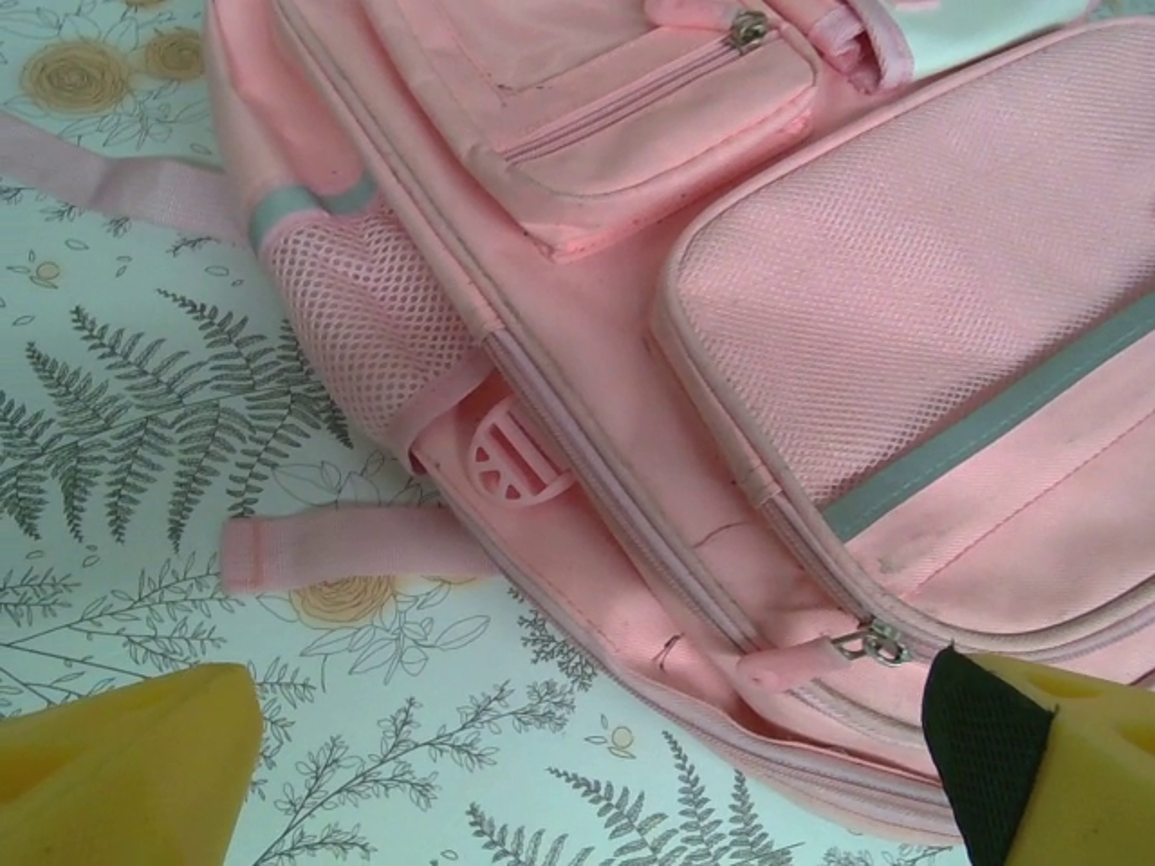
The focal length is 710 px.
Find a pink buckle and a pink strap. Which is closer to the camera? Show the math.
Pink buckle: pixel (515, 473), depth ≈ 20.6 cm
Pink strap: pixel (298, 551), depth ≈ 24.8 cm
Depths: 20.6 < 24.8
Closer to the camera: pink buckle
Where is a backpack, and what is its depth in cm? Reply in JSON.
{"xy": [748, 325], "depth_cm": 18.3}
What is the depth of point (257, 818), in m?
0.22
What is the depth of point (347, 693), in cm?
23.7
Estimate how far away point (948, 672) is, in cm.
9.0
